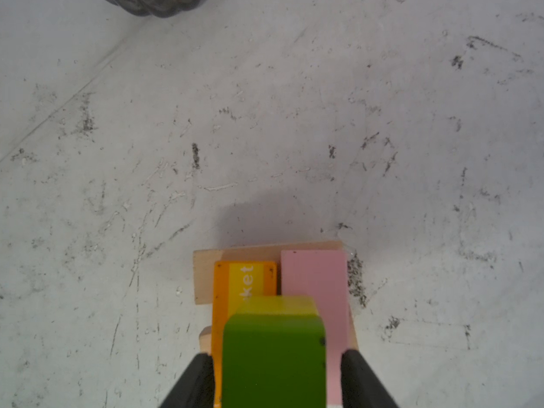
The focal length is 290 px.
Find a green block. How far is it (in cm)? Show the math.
Location: (275, 345)
Opposite edges: (224, 376), (325, 379)
Size in the image = √((325 − 224)² + (379 − 376)²) = 101 px
Physical size ≈ 2.9 cm
Distance from the camera = focal length × physical size / size in the image = 290 × 2.9 / 101 = 8.3 cm
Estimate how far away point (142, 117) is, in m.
0.184
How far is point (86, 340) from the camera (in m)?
0.172
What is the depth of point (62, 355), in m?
0.171
